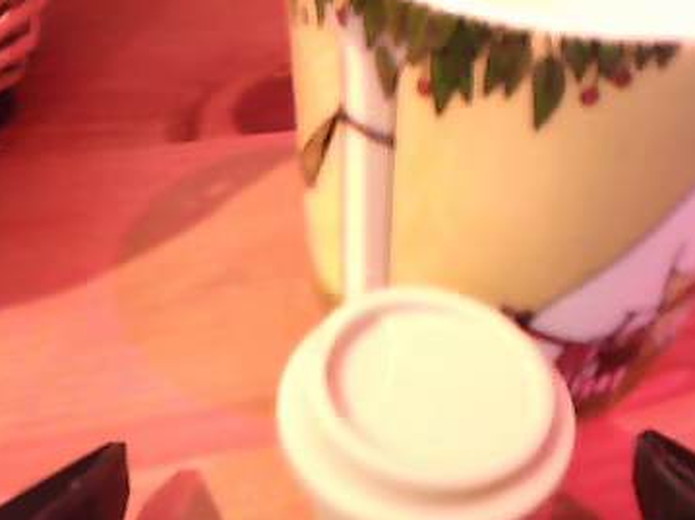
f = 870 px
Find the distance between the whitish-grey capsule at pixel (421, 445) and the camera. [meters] 0.101 meters
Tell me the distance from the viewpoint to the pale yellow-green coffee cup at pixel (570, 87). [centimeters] 10.0 centimeters
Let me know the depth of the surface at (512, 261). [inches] 4.7 inches
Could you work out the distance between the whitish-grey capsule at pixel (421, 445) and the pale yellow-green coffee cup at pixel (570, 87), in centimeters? 4.4 centimeters
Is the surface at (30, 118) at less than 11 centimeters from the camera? Nope
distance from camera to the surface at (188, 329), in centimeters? 16.7 centimeters
